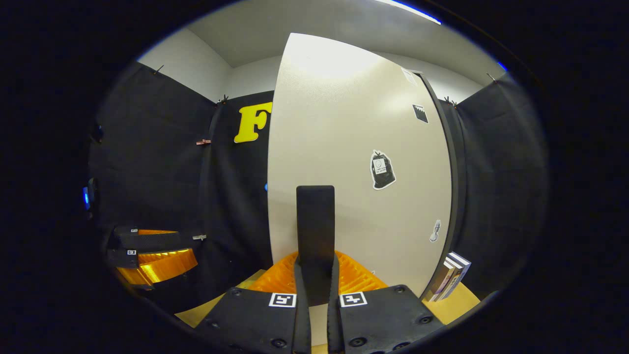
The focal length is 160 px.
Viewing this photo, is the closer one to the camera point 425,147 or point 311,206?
point 311,206

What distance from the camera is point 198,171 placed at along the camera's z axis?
2.562 ft

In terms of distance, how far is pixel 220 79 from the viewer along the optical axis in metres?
1.006

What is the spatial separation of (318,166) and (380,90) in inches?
5.74

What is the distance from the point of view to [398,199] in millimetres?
149

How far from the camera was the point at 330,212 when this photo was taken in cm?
11.3

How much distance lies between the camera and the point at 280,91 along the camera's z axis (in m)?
0.164

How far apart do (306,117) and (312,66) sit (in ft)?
0.361

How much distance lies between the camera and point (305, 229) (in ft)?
0.366

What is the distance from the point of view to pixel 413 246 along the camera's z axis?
14.1 centimetres

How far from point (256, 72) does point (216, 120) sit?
63.4cm

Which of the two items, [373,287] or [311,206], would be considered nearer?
[373,287]

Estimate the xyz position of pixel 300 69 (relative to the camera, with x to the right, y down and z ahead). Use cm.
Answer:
(-2.2, -18.1, 17.0)

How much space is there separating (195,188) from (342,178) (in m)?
0.953

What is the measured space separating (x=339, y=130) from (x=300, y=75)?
0.112m

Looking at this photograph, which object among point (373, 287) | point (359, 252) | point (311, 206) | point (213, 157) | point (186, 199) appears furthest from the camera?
point (213, 157)

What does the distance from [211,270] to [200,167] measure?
2.405 ft

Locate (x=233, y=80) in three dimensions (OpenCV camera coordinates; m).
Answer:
(-0.763, -1.052, 1.019)

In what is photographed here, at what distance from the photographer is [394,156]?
154mm

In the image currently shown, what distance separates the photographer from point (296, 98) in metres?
0.163

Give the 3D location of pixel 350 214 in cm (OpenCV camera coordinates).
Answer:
(3.4, 3.7, 15.0)

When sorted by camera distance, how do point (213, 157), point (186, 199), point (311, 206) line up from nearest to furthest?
point (311, 206)
point (186, 199)
point (213, 157)
